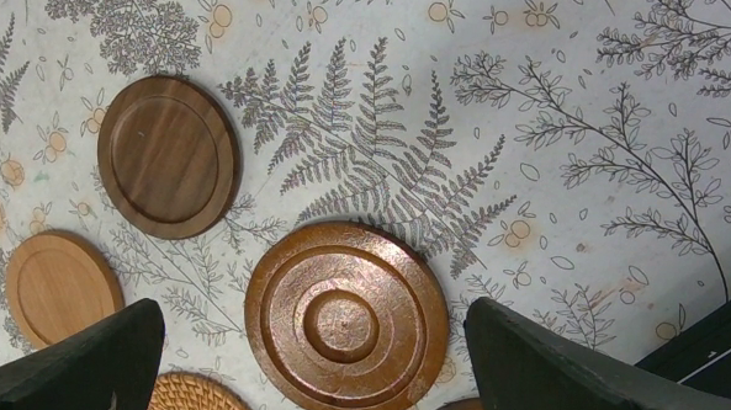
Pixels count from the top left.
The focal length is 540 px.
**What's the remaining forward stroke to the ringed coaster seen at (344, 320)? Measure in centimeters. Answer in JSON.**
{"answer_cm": 6.7}

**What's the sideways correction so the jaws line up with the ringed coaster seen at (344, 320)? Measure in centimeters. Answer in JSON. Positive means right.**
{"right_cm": 1.5}

